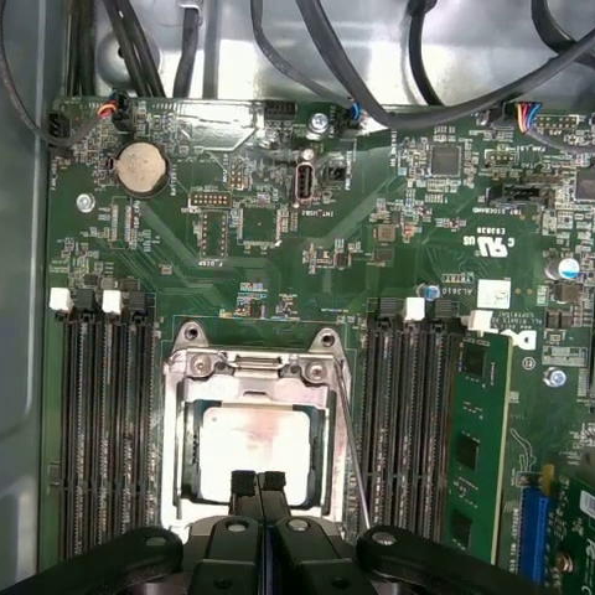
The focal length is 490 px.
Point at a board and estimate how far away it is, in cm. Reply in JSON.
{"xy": [429, 216], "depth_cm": 19.8}
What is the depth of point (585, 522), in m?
0.169
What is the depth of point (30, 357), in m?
0.200
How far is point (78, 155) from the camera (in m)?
0.203
